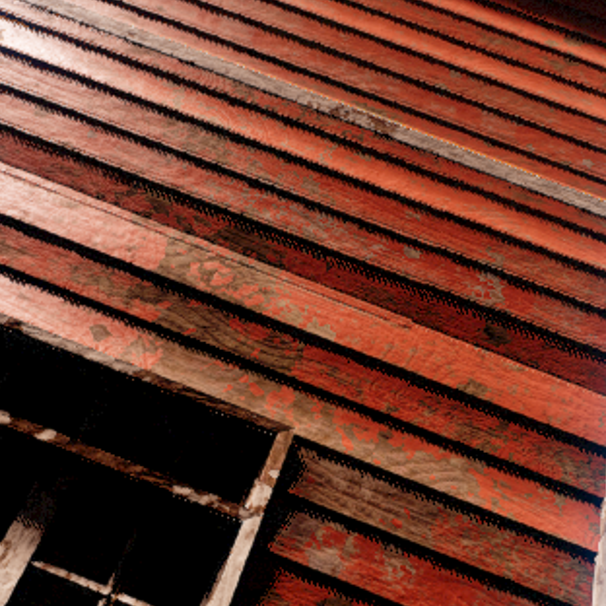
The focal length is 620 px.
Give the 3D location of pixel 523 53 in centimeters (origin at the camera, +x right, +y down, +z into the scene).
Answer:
(119, -132, 369)

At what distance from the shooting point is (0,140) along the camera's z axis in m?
2.75

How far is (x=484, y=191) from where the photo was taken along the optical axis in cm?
307

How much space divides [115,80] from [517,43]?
7.23 feet

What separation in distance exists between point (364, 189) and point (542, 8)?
1.88 m

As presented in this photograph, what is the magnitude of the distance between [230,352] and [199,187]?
82 centimetres

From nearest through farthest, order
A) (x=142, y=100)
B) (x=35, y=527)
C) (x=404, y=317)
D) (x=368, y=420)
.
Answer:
1. (x=35, y=527)
2. (x=368, y=420)
3. (x=404, y=317)
4. (x=142, y=100)

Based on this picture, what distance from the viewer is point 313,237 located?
2734mm

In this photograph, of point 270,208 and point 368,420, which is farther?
point 270,208

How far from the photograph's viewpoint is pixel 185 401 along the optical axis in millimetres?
2221

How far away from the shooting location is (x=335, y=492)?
214 centimetres

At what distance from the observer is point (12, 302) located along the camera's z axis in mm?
2323

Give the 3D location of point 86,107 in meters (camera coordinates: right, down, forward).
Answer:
(-0.99, -0.86, 2.92)

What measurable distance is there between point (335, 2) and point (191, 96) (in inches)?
43.6

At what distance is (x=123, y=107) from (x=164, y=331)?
120 centimetres

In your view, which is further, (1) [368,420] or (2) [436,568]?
(1) [368,420]

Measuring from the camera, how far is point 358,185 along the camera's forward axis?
2965 mm

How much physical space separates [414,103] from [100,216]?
1.68m

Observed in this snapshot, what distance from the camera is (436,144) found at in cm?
317

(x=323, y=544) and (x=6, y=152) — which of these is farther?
(x=6, y=152)

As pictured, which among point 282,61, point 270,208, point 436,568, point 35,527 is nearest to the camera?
point 35,527

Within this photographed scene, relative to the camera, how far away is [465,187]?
10.1ft

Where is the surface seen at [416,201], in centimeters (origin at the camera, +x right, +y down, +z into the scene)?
(51, -44, 295)
